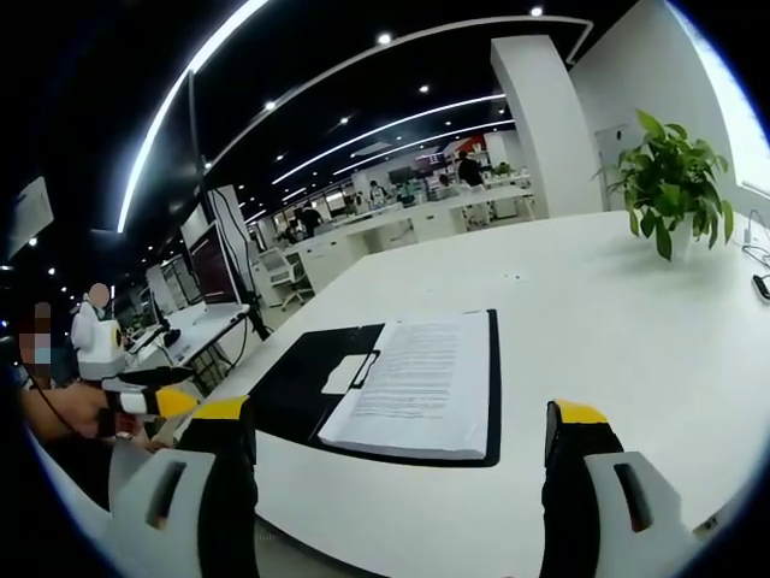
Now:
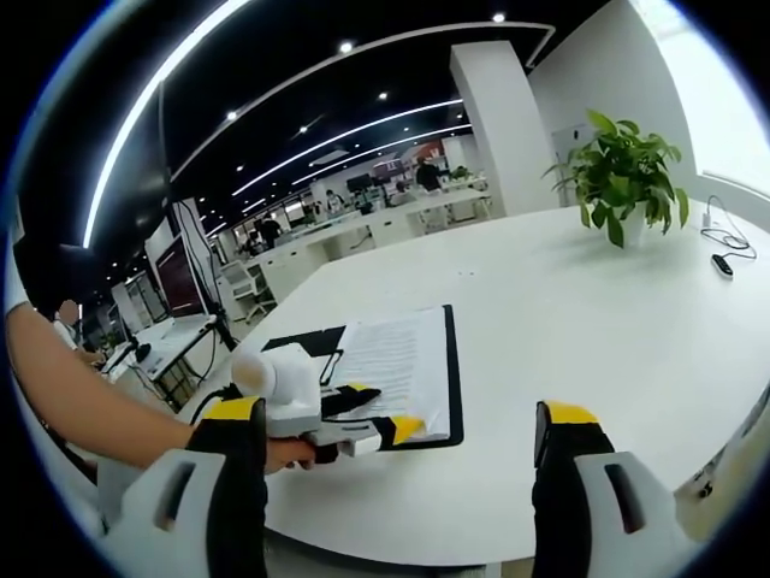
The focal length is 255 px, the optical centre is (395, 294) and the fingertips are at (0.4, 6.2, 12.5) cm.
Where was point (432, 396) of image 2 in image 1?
[471, 407]
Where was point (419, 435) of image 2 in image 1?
[454, 450]
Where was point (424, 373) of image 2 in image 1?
[463, 382]
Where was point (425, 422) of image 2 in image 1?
[461, 437]
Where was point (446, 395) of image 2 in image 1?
[486, 408]
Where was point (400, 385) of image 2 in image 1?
[437, 393]
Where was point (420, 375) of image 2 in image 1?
[459, 383]
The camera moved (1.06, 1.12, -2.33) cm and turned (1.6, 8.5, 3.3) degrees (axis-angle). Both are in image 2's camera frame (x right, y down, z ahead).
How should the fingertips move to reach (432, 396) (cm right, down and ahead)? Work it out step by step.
Same point in image 1: (471, 407)
Lens distortion: too large to triangulate
Depth ≈ 30.3 cm
Right of the camera ≈ 4.7 cm
Down from the camera ≈ 13.0 cm
From the fingertips = (right, down, depth) − fingertips = (4.7, 13.0, 30.3) − (0.4, 6.2, 12.5) = (4.3, 6.8, 17.8) cm
Would the fingertips close on that exact spot? no
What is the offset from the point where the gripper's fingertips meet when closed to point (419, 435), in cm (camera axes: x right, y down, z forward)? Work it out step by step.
Same point in image 1: (454, 450)
Lens distortion: too large to triangulate
Depth ≈ 25.5 cm
Right of the camera ≈ 2.7 cm
Down from the camera ≈ 15.9 cm
From the fingertips = (right, down, depth) − fingertips = (2.7, 15.9, 25.5) − (0.4, 6.2, 12.5) = (2.3, 9.7, 13.0) cm
Would the fingertips close on that exact spot? no
